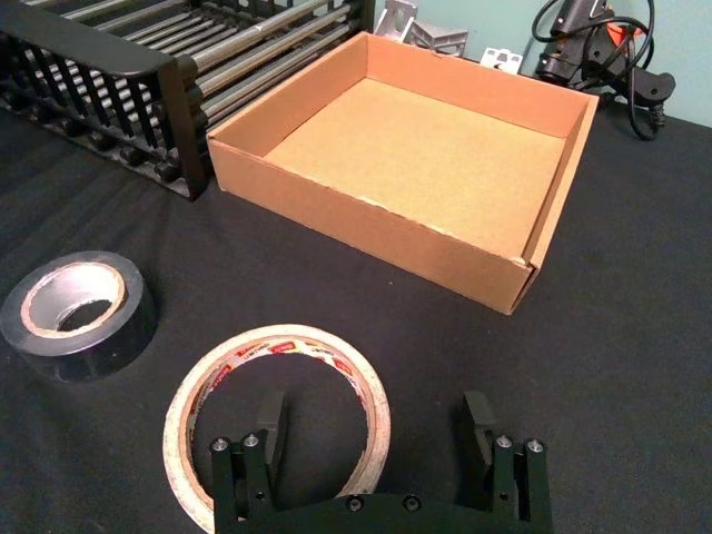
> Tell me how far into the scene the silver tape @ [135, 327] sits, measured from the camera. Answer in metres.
Approximately 0.199m
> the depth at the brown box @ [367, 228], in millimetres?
Approximately 243mm
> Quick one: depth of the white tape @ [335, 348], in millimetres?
Approximately 210mm
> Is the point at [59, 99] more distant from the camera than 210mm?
Yep
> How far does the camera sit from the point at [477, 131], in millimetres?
Approximately 350mm
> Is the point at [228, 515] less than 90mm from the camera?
Nope
